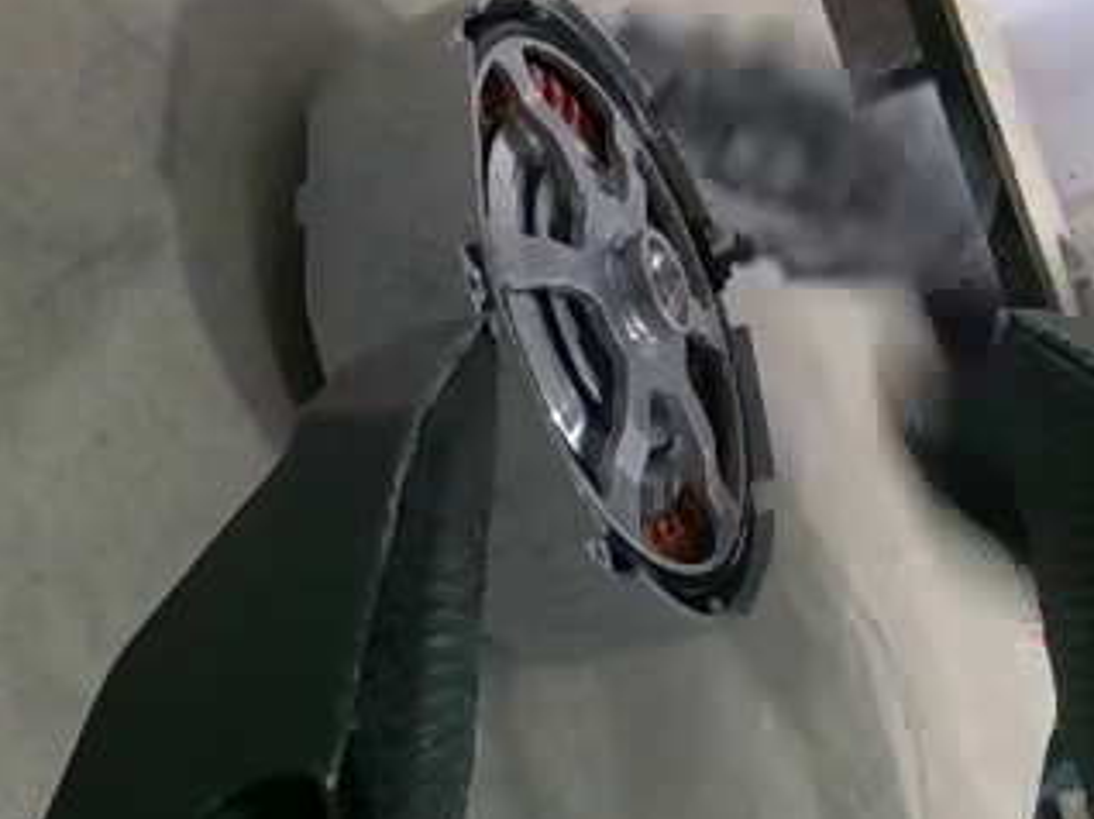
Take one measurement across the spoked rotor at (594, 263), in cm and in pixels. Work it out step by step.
True size ≈ 7.7 cm
Opposite edges: (496, 36), (724, 563)
Apparent size = √((724 - 496)² + (563 - 36)²) = 574 px
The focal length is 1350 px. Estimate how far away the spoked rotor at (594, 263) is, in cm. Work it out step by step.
Depth = focal length · true size / apparent size = 1350 · 7.7 / 574 = 18.1 cm
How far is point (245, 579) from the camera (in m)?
0.07
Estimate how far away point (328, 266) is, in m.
0.16
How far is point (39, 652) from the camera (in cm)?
10.8
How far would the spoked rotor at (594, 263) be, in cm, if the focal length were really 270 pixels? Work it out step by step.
Depth = focal length · true size / apparent size = 270 · 7.7 / 574 = 3.6 cm
